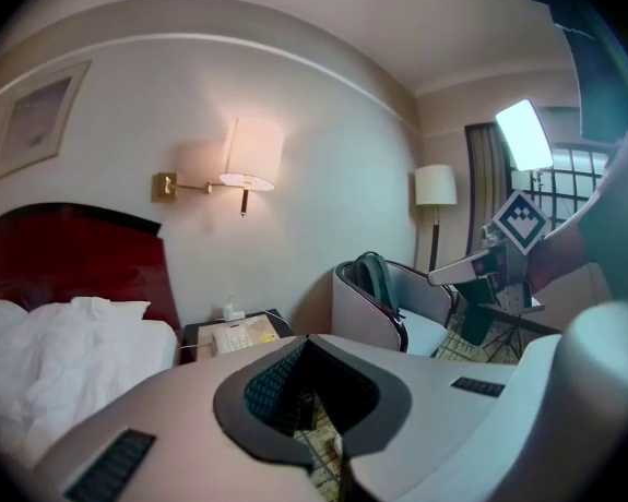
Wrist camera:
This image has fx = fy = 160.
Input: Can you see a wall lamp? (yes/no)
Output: Yes
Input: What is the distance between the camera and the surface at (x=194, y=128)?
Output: 56.6 cm
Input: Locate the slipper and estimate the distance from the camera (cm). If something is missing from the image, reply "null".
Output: null
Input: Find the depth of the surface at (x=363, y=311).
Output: 77.7 cm
